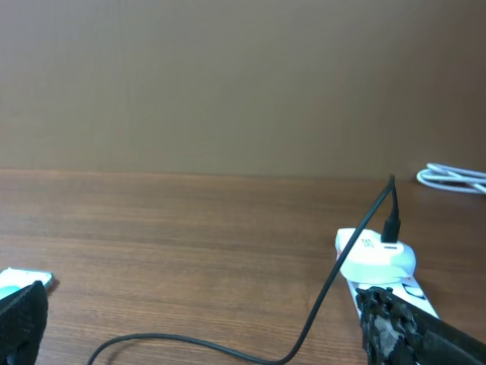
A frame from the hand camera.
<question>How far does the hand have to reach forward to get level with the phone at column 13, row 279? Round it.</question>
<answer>About 22cm.</answer>
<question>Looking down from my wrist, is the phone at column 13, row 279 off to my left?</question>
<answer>Yep.</answer>
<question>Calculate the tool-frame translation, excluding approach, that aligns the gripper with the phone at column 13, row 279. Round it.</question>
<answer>22cm to the left, 19cm down.</answer>
